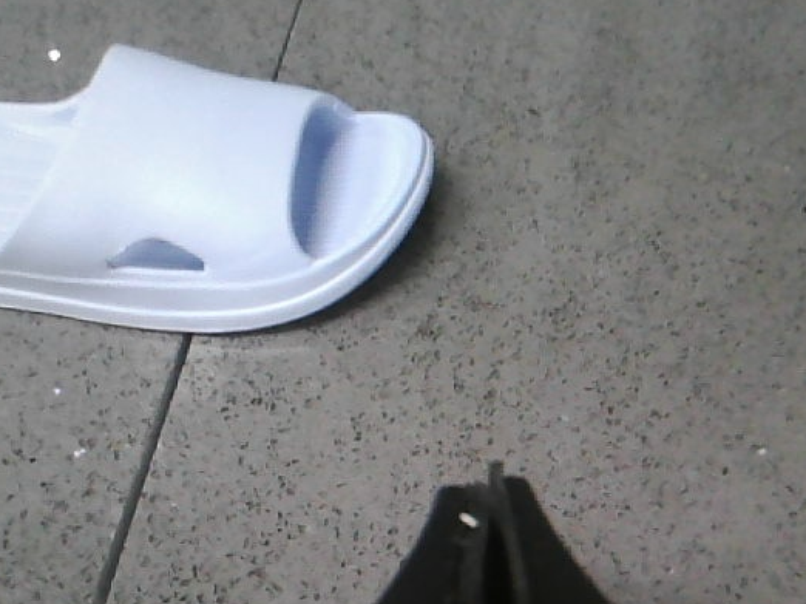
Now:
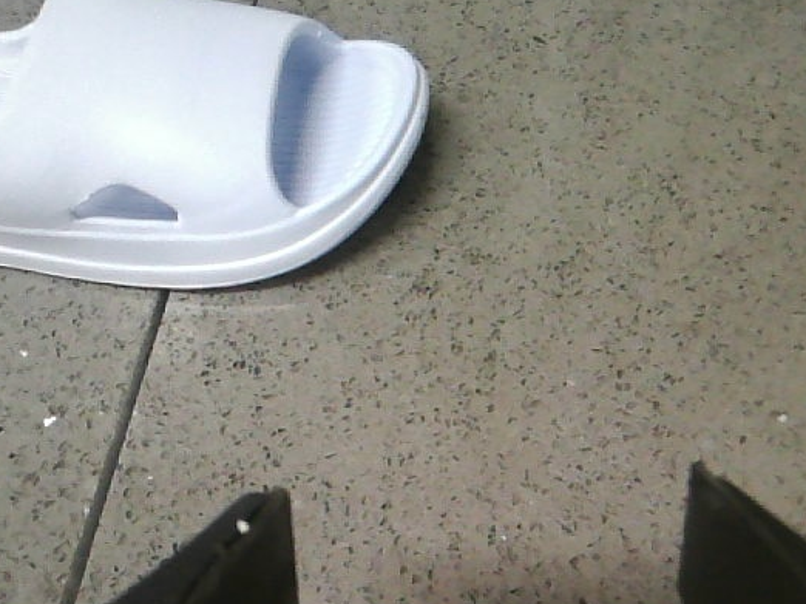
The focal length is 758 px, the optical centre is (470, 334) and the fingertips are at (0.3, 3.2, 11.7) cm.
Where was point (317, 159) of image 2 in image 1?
[332, 216]
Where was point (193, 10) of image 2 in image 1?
[220, 85]
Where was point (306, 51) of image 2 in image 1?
[323, 122]
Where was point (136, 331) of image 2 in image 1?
[162, 371]
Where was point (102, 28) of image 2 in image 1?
[143, 101]
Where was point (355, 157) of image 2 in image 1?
[366, 214]
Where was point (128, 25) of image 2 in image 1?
[165, 99]
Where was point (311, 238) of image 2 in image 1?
[324, 287]
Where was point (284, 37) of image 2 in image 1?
[304, 110]
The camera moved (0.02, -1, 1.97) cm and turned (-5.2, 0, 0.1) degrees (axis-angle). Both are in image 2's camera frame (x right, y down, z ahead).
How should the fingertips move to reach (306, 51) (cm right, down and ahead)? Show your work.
Same point in image 1: (323, 122)
Lens distortion: small
Without the rotation = (323, 122) rotated by (5.2, 0, -0.1) degrees = (318, 46)
Disparity in x = 318 - 306 = 12 px
Pixels from centre = 318 - 470 = -152 px
Depth = (focal length * move right - pixels from centre * move ahead) / disparity = (758 * 0.02 - (-152) * 1.97) / 12 = (15.16 - (-299.44)) / 12 = 314.6 / 12 = 26.2 cm
Right of the camera = (x - centre x) * depth / focal length = (306 - 470) * 26.2 / 758 = -5.7 cm
Down from the camera = (y - centre y) * depth / focal length = (51 - 334) * 26.2 / 758 = -9.8 cm
From the fingertips = (right, down, depth) - fingertips = (-5.7, -9.8, 26.2) - (0.3, 3.2, 11.7) = (-6.0, -13.0, 14.5) cm
Between the fingers? no
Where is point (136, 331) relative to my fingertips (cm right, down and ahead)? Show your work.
Same point in image 1: (162, 371)
Lens distortion: small
Without the rotation = (162, 371) rotated by (5.2, 0, -0.1) degrees = (162, 303)
Disparity in y = 303 - 331 = -28 px
Pixels from centre = 303 - 334 = -31 px
Depth = (focal length * move down - pixels from centre * move ahead) / disparity = (758 * (-1) - (-31) * 1.97) / (-28) = (-758 - (-61.07)) / (-28) = -696.93 / (-28) = 24.9 cm
Right of the camera = (x - centre x) * depth / focal length = (136 - 470) * 24.9 / 758 = -11.0 cm
Down from the camera = (y - centre y) * depth / focal length = (331 - 334) * 24.9 / 758 = -0.1 cm
From the fingertips = (right, down, depth) - fingertips = (-11.0, -0.1, 24.9) - (0.3, 3.2, 11.7) = (-11.3, -3.3, 13.2) cm
Between the fingers? no
